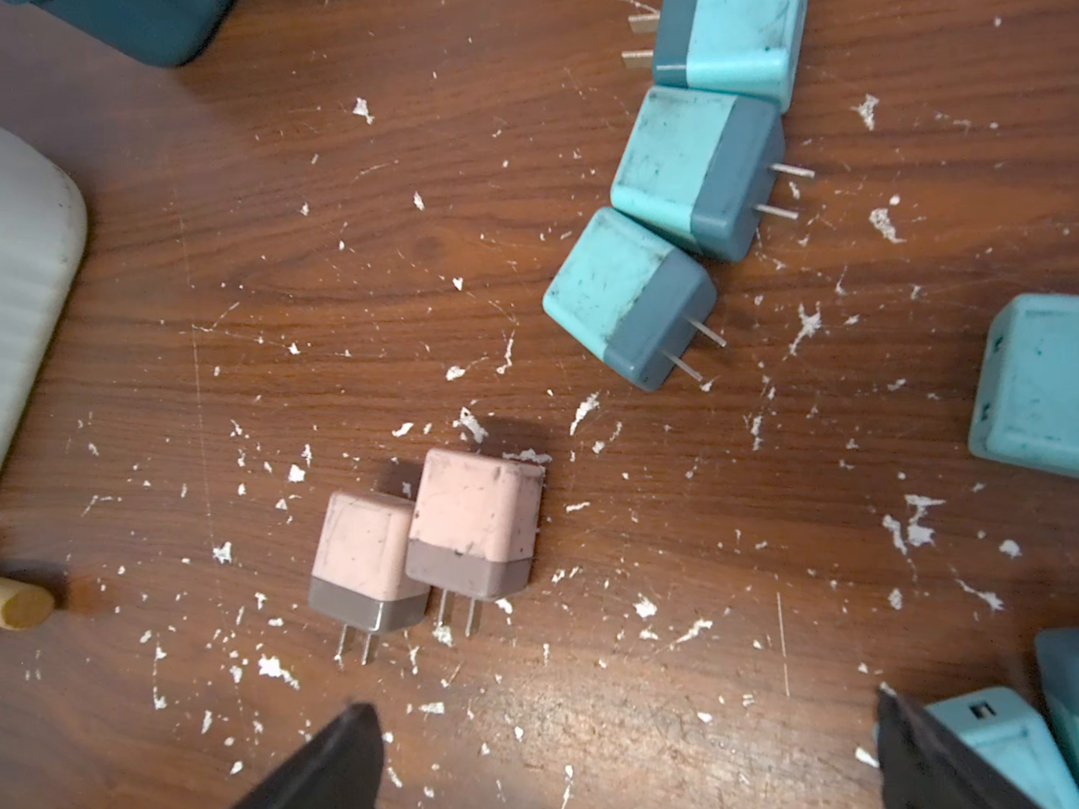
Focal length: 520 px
Quick check: the teal plug at <631, 297> wider than 11cm?
[a] Yes [b] No
[b] No
